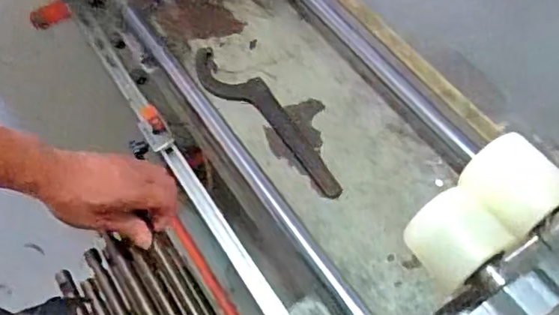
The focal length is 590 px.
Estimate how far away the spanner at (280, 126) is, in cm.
85.4
